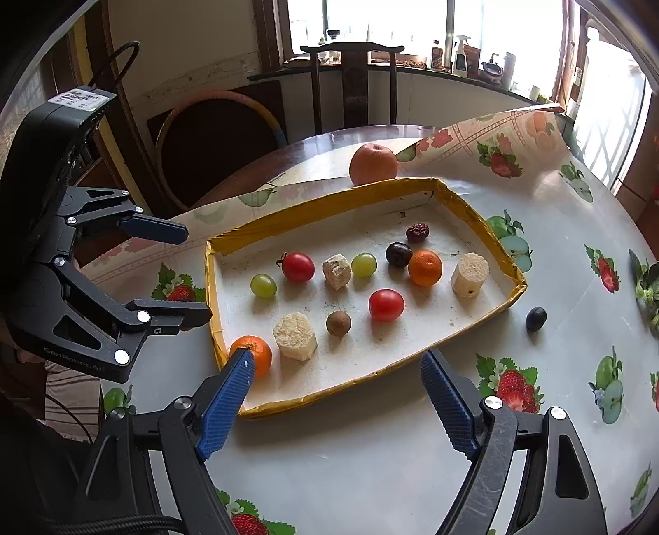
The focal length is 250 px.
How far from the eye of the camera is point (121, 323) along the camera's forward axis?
89 millimetres

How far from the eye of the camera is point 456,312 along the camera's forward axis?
0.233m

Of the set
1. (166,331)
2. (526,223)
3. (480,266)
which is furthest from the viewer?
(526,223)

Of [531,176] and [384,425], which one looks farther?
[531,176]

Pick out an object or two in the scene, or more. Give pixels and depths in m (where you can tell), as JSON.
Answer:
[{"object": "dark grape", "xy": [536, 319], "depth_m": 0.205}, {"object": "apple", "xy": [374, 163], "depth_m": 0.316}, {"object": "hoop", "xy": [214, 136]}, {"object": "wooden chair", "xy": [354, 82], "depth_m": 0.884}]

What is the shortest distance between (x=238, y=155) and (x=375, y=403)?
140.1 centimetres

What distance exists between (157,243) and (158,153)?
1351 mm

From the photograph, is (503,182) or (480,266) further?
(503,182)

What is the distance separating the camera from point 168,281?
0.265 m

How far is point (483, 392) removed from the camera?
18.8 centimetres

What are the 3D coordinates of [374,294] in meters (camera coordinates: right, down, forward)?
(0.035, 0.011, 0.224)

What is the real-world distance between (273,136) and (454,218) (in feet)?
3.857

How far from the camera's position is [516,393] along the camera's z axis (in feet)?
0.595

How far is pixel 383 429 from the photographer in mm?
177

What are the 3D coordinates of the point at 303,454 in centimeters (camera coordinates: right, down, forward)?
(-2.5, 13.5, 16.5)

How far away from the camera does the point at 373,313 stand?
0.221 metres

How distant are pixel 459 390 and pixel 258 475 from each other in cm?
17.1

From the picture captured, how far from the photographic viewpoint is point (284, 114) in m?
1.046
